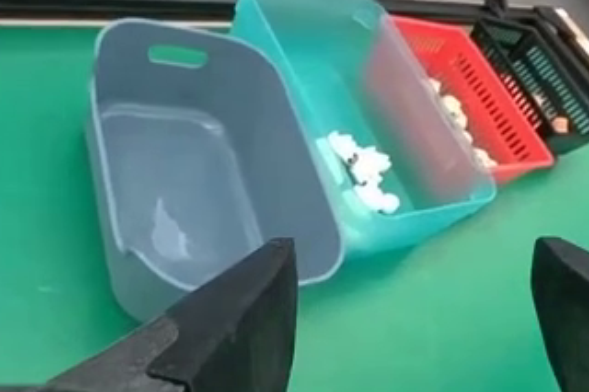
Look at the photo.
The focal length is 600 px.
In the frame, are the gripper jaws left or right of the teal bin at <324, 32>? right
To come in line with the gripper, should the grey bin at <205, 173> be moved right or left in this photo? right
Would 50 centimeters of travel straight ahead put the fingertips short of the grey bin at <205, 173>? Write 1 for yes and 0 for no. 0
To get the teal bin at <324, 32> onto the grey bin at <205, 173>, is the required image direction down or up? down
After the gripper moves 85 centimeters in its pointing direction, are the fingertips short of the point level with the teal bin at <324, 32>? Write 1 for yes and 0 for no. 0
